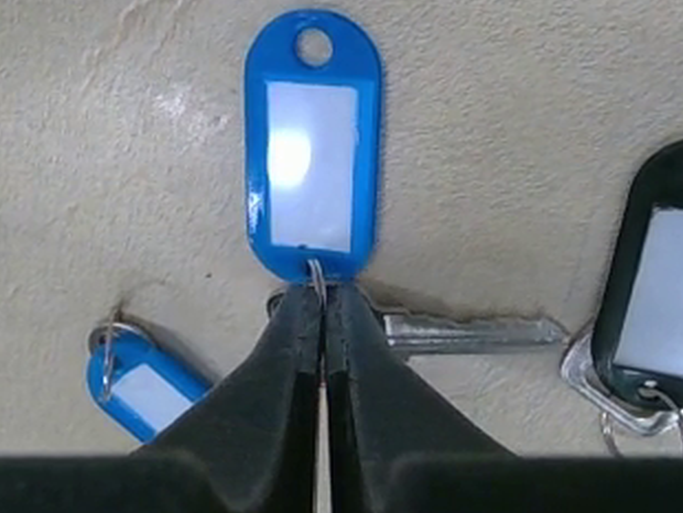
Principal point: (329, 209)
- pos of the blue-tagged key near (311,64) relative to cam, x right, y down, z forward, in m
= (-0.003, -0.023, 0.139)
